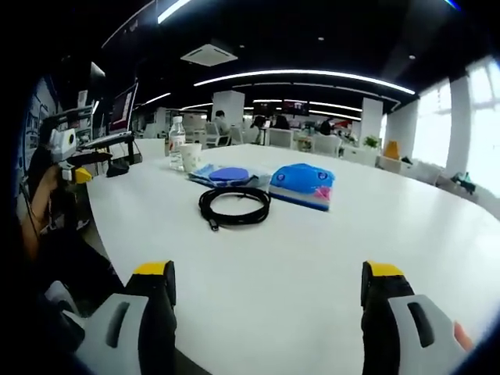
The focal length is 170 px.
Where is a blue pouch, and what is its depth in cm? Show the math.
Position in the image: (299, 183)
Edges: (272, 176), (331, 191)
Apparent size = √((331 − 272)² + (191 − 176)²) = 61 px
Real size ≈ 12.8 cm
Depth = focal length × real size ÷ apparent size = 170 × 12.8 ÷ 61 = 35.7 cm
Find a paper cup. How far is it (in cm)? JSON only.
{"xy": [190, 150], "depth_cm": 45.9}
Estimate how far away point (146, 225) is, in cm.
21.3
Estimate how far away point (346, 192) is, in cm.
42.8
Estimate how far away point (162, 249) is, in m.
0.174
